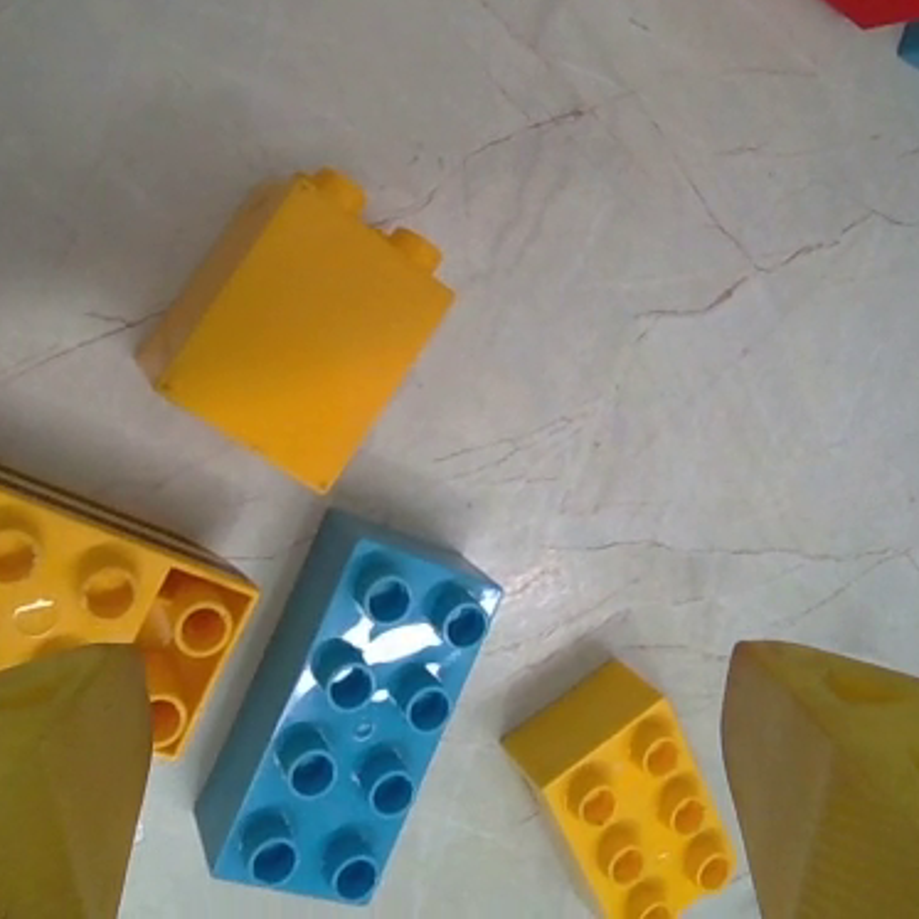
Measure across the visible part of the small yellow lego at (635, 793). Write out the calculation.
Real span ≈ 3.1 cm
Opposite edges: (561, 837), (693, 760)
Span in pixels = √((693 - 561)² + (837 - 760)²) = 153 px
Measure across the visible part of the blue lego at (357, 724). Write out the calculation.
Real span ≈ 3.5 cm
Opposite edges: (254, 678), (431, 758)
Span in pixels = √((431 - 254)² + (758 - 678)²) = 194 px
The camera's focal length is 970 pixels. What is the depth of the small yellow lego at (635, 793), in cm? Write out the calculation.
Distance from the camera = focal length · real span / span in pixels = 970 · 3.1 / 153 = 19.7 cm
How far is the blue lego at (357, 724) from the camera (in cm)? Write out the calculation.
Distance from the camera = focal length · real span / span in pixels = 970 · 3.5 / 194 = 17.5 cm
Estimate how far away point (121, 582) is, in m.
0.15
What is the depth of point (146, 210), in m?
0.17
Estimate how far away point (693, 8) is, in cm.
20.2
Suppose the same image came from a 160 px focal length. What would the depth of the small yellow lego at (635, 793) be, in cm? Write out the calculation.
Distance from the camera = focal length · real span / span in pixels = 160 · 3.1 / 153 = 3.2 cm
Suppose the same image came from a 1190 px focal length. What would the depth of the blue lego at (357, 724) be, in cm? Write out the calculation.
Distance from the camera = focal length · real span / span in pixels = 1190 · 3.5 / 194 = 21.5 cm
